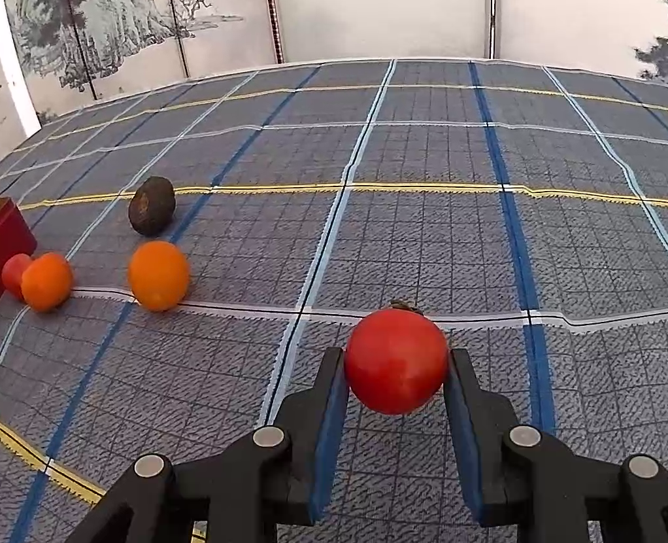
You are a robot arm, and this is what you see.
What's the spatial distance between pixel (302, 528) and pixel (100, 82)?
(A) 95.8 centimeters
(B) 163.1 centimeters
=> (B)
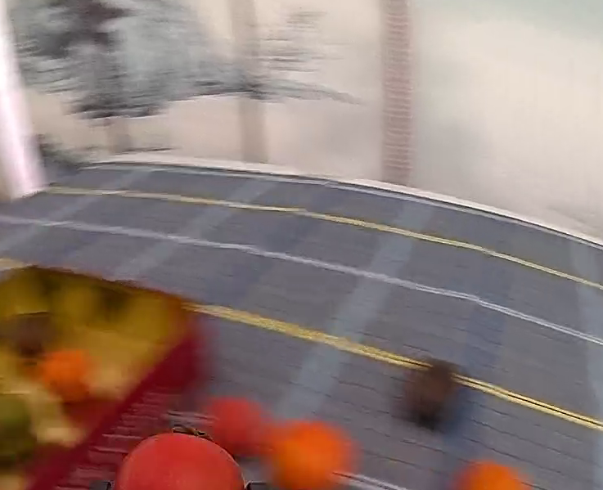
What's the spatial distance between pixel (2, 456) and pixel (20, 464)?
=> 1.1 centimeters
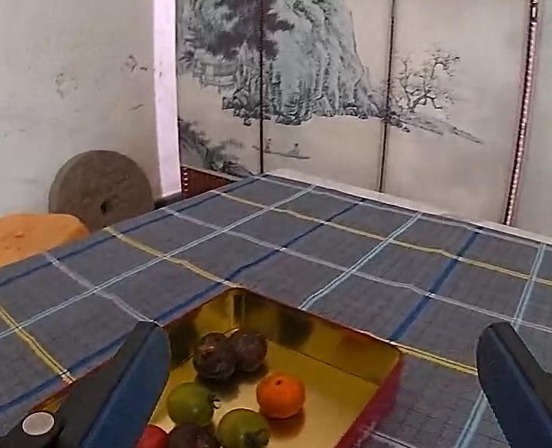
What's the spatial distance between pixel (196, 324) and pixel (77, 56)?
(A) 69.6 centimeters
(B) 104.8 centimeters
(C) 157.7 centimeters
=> (C)
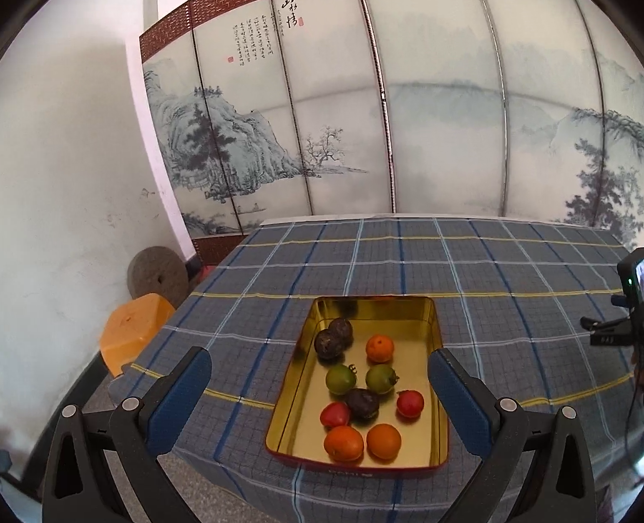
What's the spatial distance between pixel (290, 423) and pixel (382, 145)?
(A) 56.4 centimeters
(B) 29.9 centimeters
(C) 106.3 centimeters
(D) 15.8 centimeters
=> (C)
